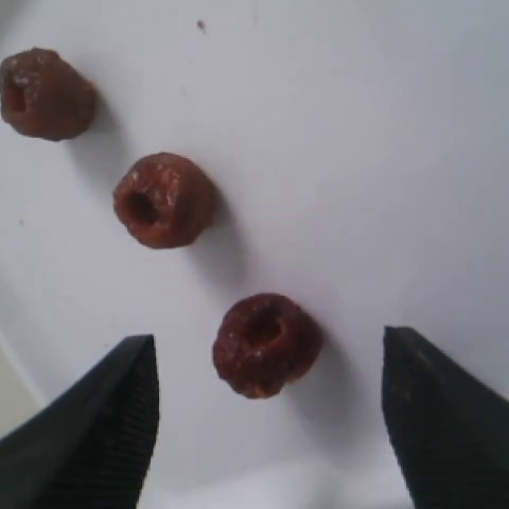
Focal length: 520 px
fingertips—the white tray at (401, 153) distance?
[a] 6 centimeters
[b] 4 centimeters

a

